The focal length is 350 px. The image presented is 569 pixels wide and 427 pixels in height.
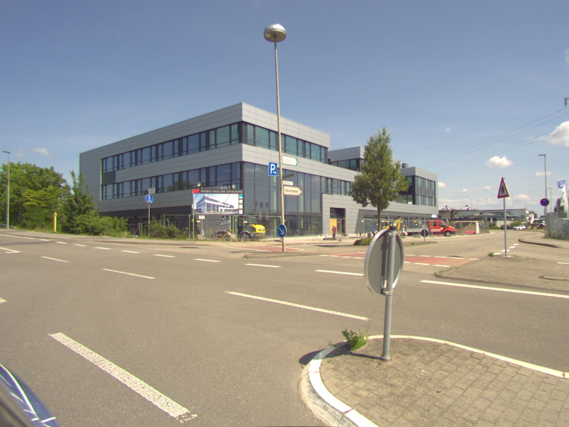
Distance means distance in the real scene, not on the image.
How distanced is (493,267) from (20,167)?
55.7 m

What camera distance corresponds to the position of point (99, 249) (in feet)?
65.5

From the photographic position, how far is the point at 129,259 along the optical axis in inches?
581

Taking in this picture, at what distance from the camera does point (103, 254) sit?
56.0ft

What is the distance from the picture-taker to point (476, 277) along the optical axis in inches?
315

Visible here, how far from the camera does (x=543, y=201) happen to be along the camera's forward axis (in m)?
26.1

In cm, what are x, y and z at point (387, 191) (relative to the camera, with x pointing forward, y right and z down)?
(2100, 621, -126)

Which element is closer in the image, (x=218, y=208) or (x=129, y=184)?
(x=218, y=208)

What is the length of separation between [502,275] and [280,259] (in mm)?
7941

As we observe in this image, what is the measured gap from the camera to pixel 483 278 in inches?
308

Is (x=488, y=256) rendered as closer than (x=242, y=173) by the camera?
Yes

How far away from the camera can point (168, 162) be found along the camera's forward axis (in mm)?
47715

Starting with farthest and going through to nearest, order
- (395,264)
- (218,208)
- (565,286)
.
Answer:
(218,208), (395,264), (565,286)

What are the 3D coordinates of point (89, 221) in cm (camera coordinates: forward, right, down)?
(3211, -1711, 68)

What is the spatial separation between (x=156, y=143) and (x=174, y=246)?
30.3m

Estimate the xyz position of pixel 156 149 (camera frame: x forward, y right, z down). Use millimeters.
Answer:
(50224, -17743, -8629)

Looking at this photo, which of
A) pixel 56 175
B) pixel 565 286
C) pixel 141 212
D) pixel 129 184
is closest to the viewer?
pixel 565 286

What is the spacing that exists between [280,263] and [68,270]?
260 inches

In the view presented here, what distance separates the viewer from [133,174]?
175 ft

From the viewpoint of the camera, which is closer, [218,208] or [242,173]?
[218,208]

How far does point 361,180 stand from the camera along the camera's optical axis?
851 inches

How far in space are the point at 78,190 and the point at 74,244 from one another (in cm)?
901

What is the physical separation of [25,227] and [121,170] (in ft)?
57.2
